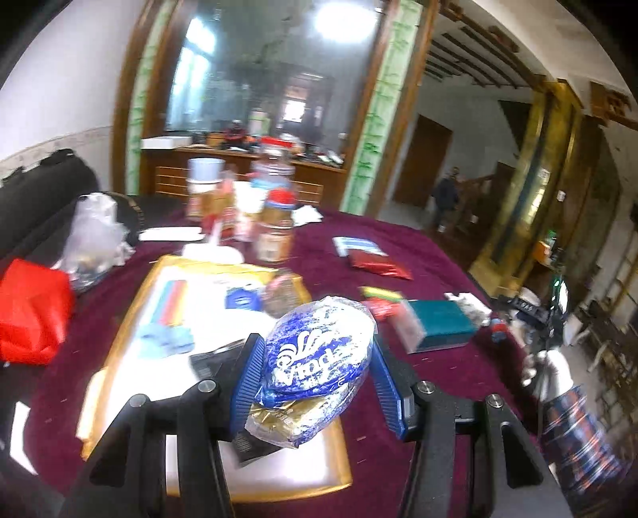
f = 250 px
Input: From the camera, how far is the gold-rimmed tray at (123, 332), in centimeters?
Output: 20.5 cm
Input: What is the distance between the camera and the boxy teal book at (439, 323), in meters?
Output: 0.359 m
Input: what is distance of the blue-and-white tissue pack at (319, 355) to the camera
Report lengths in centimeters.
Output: 11.1 cm
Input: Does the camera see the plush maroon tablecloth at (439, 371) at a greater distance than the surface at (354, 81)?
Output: nope
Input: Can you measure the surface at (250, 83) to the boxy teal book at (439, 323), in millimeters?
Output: 1496 mm
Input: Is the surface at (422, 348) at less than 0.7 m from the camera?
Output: yep
